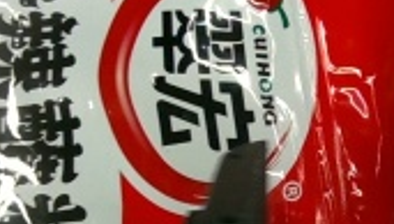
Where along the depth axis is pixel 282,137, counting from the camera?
Looks like 13.0 cm.
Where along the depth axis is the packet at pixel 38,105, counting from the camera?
Looks like 15.7 cm.
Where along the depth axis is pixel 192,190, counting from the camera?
Looks like 13.6 cm.
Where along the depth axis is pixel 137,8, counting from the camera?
Looks like 15.8 cm.
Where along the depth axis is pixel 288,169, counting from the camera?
Looks like 12.7 cm.
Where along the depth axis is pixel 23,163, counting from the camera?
Looks like 15.2 cm.
